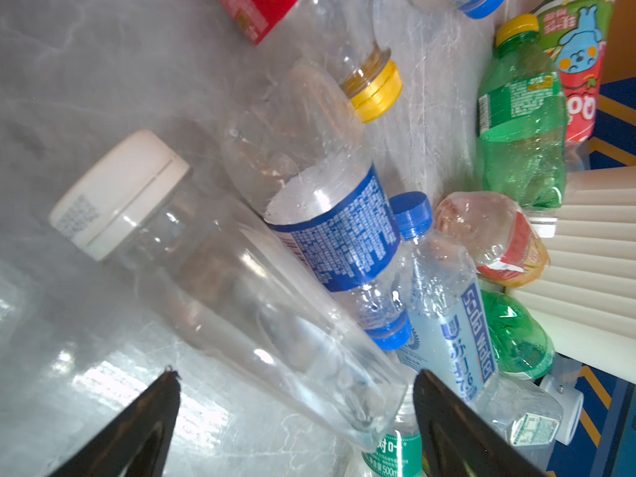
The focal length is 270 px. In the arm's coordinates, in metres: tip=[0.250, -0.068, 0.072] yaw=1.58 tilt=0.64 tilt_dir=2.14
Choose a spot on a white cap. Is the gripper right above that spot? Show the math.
White cap: at (128, 183)
Spot straight below the gripper: (232, 317)
Offset right in the image ~ -0.044 m
Offset up in the image ~ 0.065 m
Image right, in the arm's axes = (cos(yaw), sin(yaw)) = (cos(1.58), sin(1.58)) = (-0.009, 1.000)
Image up, in the arm's axes = (-sin(yaw), cos(yaw)) = (-1.000, -0.009)
Move = offset right * image right + offset up * image up = -0.044 * (-0.009, 1.000) + 0.065 * (-1.000, -0.009) = (-0.065, -0.045) m
Goal = tip + move = (0.250, -0.068) + (-0.065, -0.045) = (0.185, -0.113) m
Distance to move = sqrt((-0.065)**2 + (-0.045)**2) = 0.079 m
Lined up (within 0.02 m)? 0.079 >= 0.02, so no
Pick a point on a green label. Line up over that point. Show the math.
Green label: at (510, 103)
Spot straight below the gripper: (232, 317)
Offset right in the image ~ 0.231 m
Offset up in the image ~ 0.133 m
Image right, in the arm's axes = (cos(yaw), sin(yaw)) = (cos(1.58), sin(1.58)) = (-0.009, 1.000)
Image up, in the arm's axes = (-sin(yaw), cos(yaw)) = (-1.000, -0.009)
Move = offset right * image right + offset up * image up = 0.231 * (-0.009, 1.000) + 0.133 * (-1.000, -0.009) = (-0.135, 0.230) m
Goal = tip + move = (0.250, -0.068) + (-0.135, 0.230) = (0.115, 0.162) m
Distance to move = sqrt((-0.135)**2 + 0.230**2) = 0.267 m
Lined up already (within 0.02 m)? 0.267 >= 0.02, so no
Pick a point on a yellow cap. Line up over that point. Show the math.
Yellow cap: at (375, 100)
Spot straight below the gripper: (232, 317)
Offset right in the image ~ 0.063 m
Offset up in the image ~ 0.106 m
Image right, in the arm's axes = (cos(yaw), sin(yaw)) = (cos(1.58), sin(1.58)) = (-0.009, 1.000)
Image up, in the arm's axes = (-sin(yaw), cos(yaw)) = (-1.000, -0.009)
Move = offset right * image right + offset up * image up = 0.063 * (-0.009, 1.000) + 0.106 * (-1.000, -0.009) = (-0.107, 0.062) m
Goal = tip + move = (0.250, -0.068) + (-0.107, 0.062) = (0.143, -0.006) m
Distance to move = sqrt((-0.107)**2 + 0.062**2) = 0.124 m
Lined up already (within 0.02 m)? 0.124 >= 0.02, so no
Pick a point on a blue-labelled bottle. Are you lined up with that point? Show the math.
Blue-labelled bottle: at (448, 348)
Spot straight below the gripper: (232, 317)
Offset right in the image ~ 0.125 m
Offset up in the image ~ -0.030 m
Image right, in the arm's axes = (cos(yaw), sin(yaw)) = (cos(1.58), sin(1.58)) = (-0.009, 1.000)
Image up, in the arm's axes = (-sin(yaw), cos(yaw)) = (-1.000, -0.009)
Move = offset right * image right + offset up * image up = 0.125 * (-0.009, 1.000) + (-0.030) * (-1.000, -0.009) = (0.029, 0.125) m
Goal = tip + move = (0.250, -0.068) + (0.029, 0.125) = (0.279, 0.057) m
Distance to move = sqrt(0.029**2 + 0.125**2) = 0.128 m
Lined up (within 0.02 m)? 0.128 >= 0.02, so no
